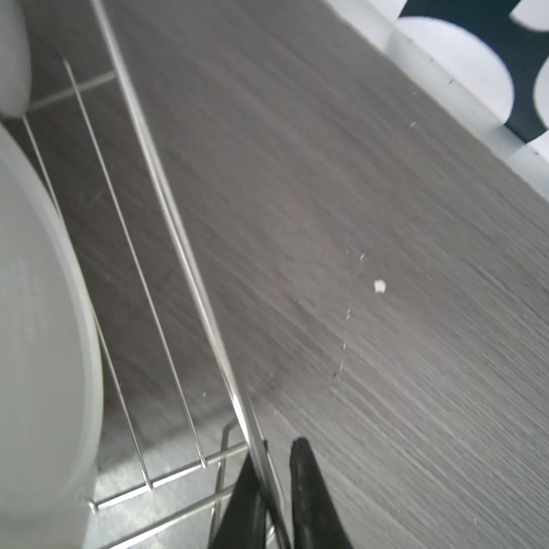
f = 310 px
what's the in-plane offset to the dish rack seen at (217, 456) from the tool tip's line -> Correction is 3.7 centimetres to the left and 8.3 centimetres down.
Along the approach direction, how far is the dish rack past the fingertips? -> Close to 5.6 centimetres.
